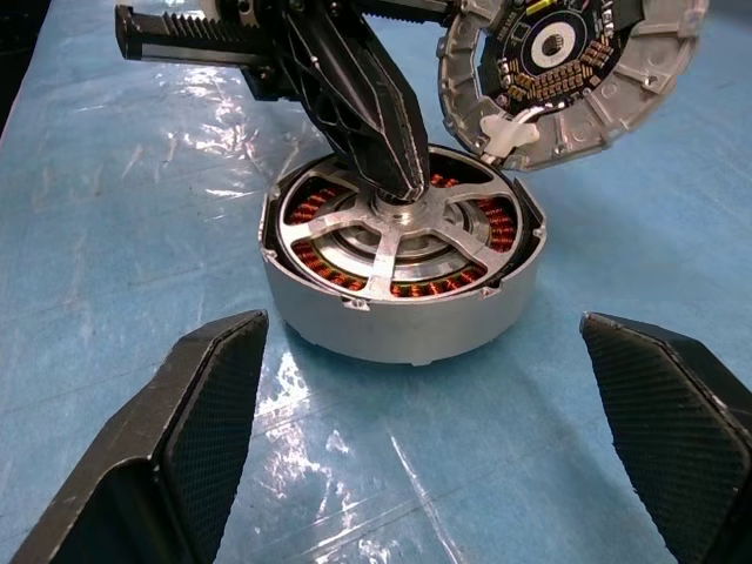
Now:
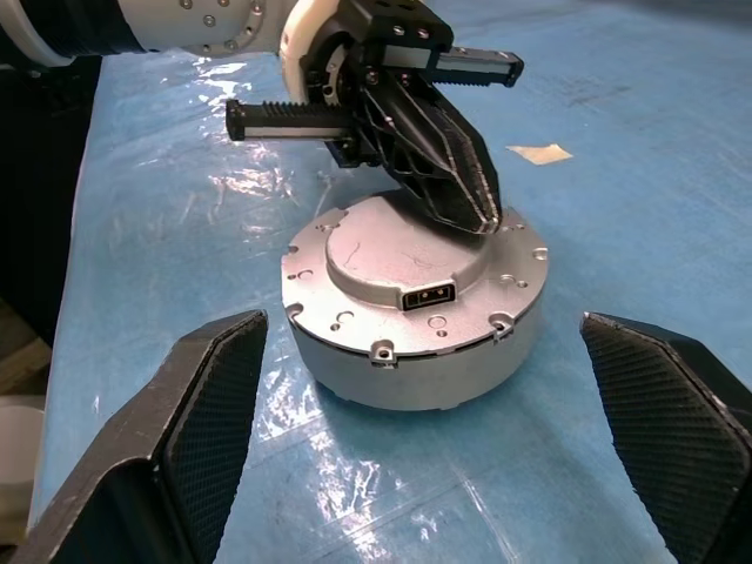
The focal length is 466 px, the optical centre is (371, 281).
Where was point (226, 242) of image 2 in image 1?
[171, 203]
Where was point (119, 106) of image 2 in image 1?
[66, 44]
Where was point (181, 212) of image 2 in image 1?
[123, 165]
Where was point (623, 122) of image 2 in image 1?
hidden
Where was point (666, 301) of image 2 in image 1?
[663, 303]
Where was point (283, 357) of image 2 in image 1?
hidden
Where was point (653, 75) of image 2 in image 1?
hidden
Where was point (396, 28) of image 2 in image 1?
out of view
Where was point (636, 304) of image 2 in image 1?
[630, 304]
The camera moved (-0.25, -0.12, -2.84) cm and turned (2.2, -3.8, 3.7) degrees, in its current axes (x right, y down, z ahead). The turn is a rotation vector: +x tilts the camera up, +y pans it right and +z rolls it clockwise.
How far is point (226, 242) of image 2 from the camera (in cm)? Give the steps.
In image 1: (171, 203)
Lens distortion: small
Corrected for the turn = (171, 203) rotated by (-2.2, 3.8, -3.7) degrees = (204, 235)
Shift in x = 204 − 226 = -22 px
Pixels from centre = 204 − 371 = -167 px
Depth = (focal length × move right − pixels from centre × move ahead) ÷ shift = (466 × (-0.25) − (-167) × (-2.84)) ÷ (-22) = (-116.5 − 474.28) ÷ (-22) = -590.78 ÷ (-22) = 26.9 cm
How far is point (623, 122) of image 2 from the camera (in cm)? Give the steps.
In image 1: hidden, so can't triangulate
Depth ≈ 32.1 cm
